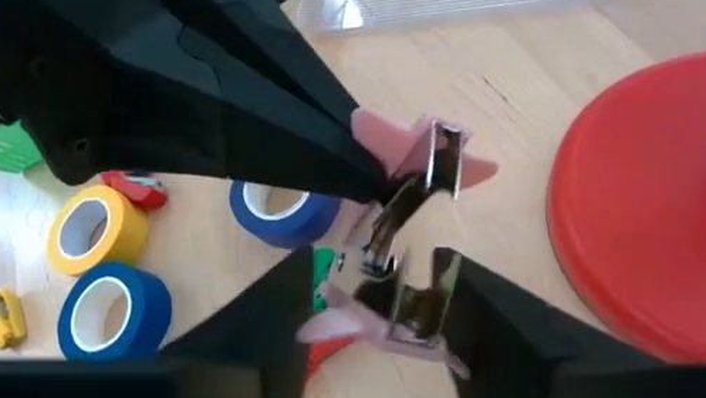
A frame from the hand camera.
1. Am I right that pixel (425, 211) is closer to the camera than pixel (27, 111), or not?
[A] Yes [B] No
[B]
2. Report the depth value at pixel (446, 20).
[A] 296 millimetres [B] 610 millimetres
[A]
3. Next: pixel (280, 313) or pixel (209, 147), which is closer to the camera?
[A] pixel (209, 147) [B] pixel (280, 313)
[B]
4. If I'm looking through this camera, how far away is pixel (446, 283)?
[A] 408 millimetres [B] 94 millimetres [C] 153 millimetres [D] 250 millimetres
[B]
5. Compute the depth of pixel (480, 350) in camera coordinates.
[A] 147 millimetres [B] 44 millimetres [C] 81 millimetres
[C]
